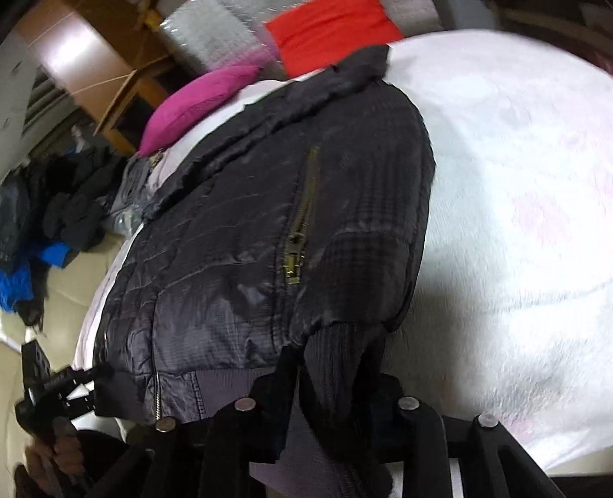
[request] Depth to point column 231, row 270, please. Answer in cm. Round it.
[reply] Roughly 17cm.
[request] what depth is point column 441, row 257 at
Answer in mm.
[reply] Roughly 123mm.
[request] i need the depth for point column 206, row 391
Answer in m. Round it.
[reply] Roughly 0.15m.
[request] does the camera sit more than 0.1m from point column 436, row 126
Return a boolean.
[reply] True
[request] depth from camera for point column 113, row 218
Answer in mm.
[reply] Roughly 688mm.
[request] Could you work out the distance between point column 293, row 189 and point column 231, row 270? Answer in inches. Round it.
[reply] Roughly 3in.
